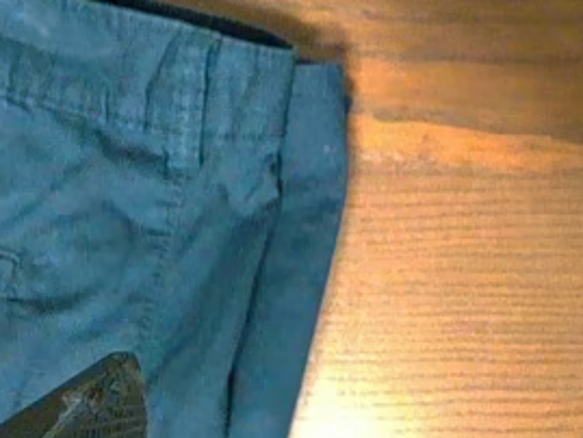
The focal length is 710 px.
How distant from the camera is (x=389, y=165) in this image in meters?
0.285

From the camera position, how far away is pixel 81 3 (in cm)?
28.7

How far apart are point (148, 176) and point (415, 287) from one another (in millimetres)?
114

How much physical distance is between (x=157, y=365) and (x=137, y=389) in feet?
0.625

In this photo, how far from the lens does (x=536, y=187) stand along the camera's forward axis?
0.283m

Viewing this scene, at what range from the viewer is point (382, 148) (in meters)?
0.285

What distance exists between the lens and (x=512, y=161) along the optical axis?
28.3 cm

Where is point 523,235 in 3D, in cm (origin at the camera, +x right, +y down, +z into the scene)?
(9.6, 0.7, 28.3)

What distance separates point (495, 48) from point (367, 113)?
0.202 ft

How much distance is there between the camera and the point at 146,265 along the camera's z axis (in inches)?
11.29

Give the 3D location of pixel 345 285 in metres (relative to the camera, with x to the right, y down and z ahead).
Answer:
(0.023, 0.026, 0.285)

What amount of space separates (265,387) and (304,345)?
21 mm

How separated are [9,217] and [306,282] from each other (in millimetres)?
116

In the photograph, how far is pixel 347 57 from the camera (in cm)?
28.5

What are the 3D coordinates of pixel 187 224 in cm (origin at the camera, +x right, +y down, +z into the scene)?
(-3.9, 0.1, 28.7)

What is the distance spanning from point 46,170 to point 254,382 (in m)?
0.115

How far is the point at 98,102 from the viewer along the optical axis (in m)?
0.288

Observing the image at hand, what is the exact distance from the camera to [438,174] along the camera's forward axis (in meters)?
0.284
